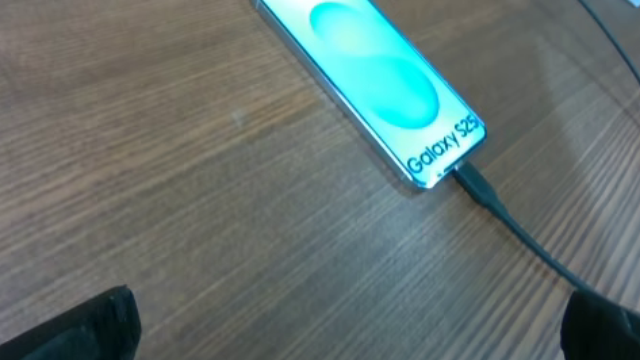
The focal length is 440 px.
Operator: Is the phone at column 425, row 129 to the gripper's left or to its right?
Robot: right
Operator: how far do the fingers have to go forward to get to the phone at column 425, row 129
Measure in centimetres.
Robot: 14.7
